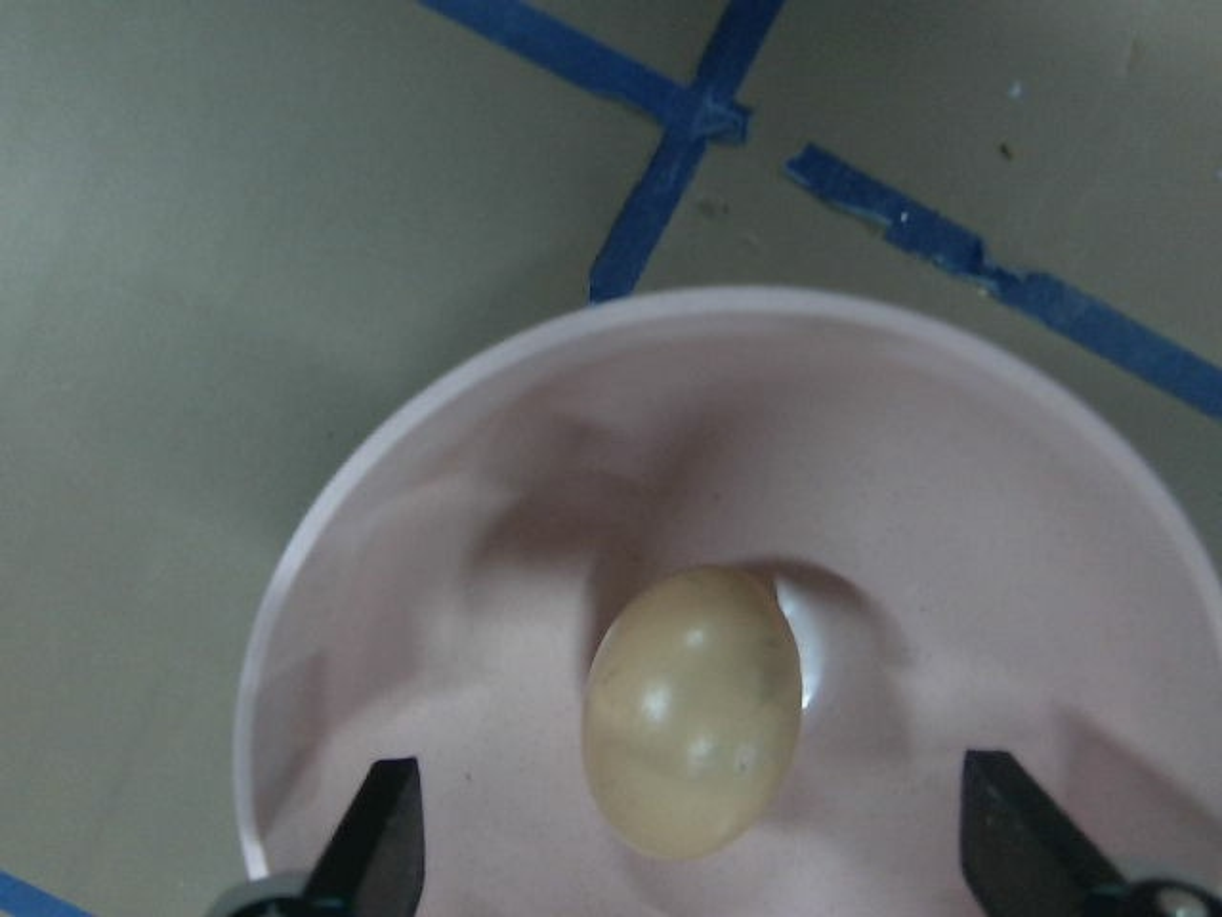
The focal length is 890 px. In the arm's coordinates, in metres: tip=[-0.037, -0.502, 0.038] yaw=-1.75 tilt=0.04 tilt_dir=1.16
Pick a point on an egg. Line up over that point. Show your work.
Egg: at (694, 688)
Where the gripper would land: (684, 772)
Error right in the image ≈ 0.002 m
Error up in the image ≈ 0.015 m
Image right, in the arm's axes = (cos(yaw), sin(yaw)) = (cos(-1.75), sin(-1.75)) = (-0.178, -0.984)
Image up, in the arm's axes = (-sin(yaw), cos(yaw)) = (0.984, -0.178)
Move = error right · image right + error up · image up = 0.002 · (-0.178, -0.984) + 0.015 · (0.984, -0.178) = (0.014, -0.005) m
Goal = tip + move = (-0.037, -0.502) + (0.014, -0.005) = (-0.023, -0.507) m
Length of the move = √(0.014² + (-0.005)²) = 0.015 m
Already lined up (within 0.02 m)? 0.015 < 0.02, so yes
